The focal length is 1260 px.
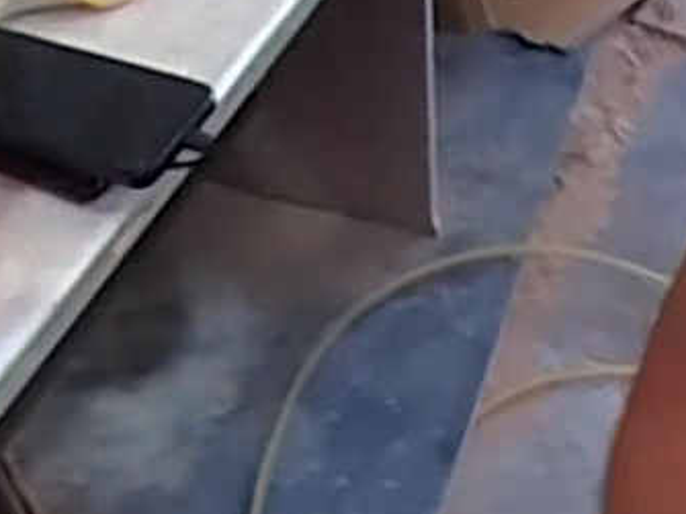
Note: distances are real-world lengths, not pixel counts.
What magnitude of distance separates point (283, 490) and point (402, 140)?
523mm

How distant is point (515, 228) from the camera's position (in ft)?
5.603

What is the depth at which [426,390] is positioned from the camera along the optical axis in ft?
4.923

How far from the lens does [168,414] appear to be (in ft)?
4.925

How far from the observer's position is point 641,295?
164.0 centimetres

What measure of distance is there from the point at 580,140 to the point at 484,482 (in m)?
0.617

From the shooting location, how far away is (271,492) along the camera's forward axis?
1.436 meters

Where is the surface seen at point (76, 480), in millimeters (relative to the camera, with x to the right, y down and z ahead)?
(-298, 249, 1425)

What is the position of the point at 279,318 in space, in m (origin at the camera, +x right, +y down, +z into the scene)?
(-0.080, 0.077, 1.600)

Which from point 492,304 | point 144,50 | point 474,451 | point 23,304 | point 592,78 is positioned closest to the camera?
point 23,304

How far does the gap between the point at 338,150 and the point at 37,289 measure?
1.001m

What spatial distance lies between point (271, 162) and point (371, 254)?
206mm

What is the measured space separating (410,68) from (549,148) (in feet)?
0.873

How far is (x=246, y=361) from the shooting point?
61.52 inches

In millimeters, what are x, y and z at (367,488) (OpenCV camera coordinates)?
(27, 256, 1418)

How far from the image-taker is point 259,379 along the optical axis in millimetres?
1552

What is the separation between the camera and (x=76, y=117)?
2.051ft

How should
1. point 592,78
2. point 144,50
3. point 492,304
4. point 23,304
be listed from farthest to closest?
point 592,78
point 492,304
point 144,50
point 23,304

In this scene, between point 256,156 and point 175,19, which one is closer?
point 175,19

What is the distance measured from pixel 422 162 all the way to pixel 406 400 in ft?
1.273

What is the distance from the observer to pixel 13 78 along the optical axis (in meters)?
0.650

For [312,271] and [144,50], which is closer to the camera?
[144,50]
